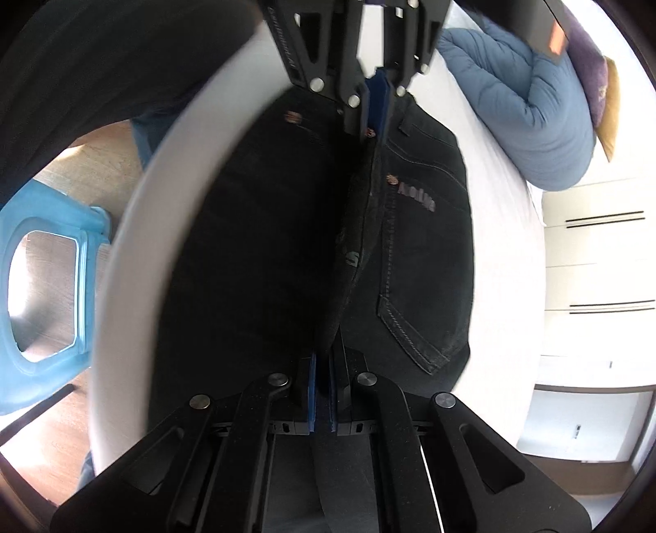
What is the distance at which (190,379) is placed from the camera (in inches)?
5.10

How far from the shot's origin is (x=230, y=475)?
0.151 feet
